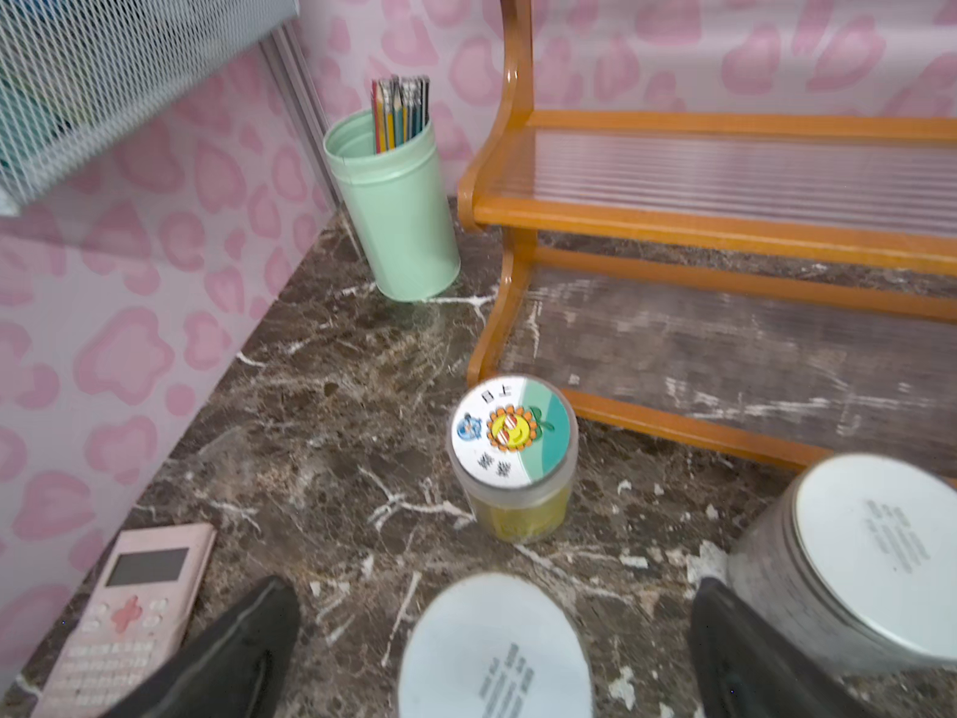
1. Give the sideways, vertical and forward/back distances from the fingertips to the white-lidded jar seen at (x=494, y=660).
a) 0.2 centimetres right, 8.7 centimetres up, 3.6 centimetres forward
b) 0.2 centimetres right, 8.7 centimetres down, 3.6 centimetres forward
b)
